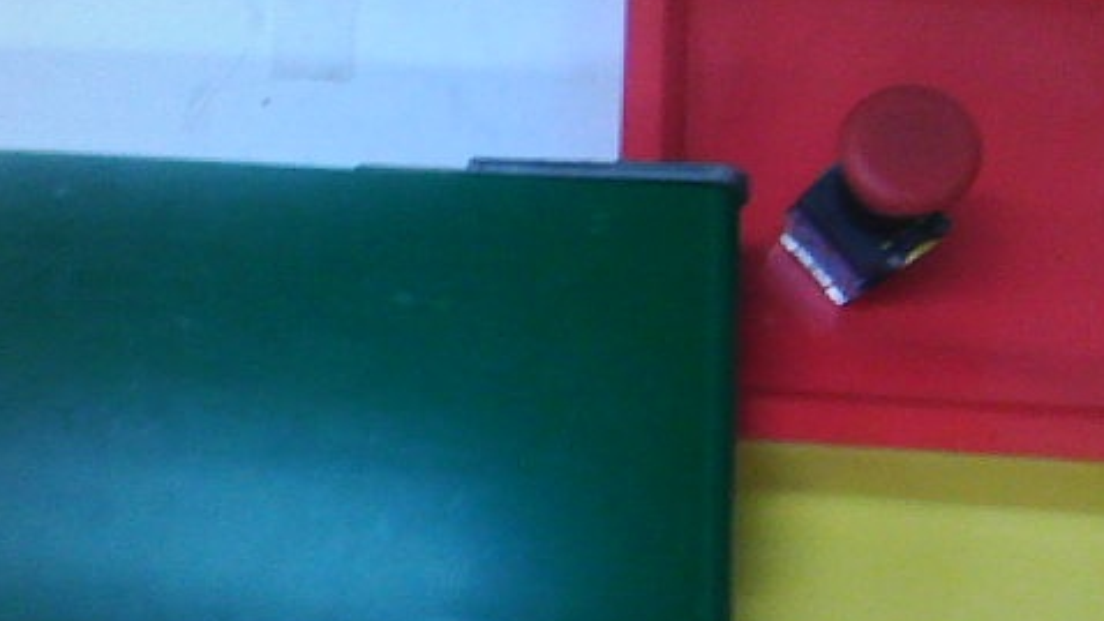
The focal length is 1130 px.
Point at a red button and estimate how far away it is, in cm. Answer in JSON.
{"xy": [911, 141], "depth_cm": 31.2}
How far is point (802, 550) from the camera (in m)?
0.362
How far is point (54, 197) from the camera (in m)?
0.334
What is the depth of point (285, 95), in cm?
41.3
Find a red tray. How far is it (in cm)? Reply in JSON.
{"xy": [1045, 333], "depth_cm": 37.2}
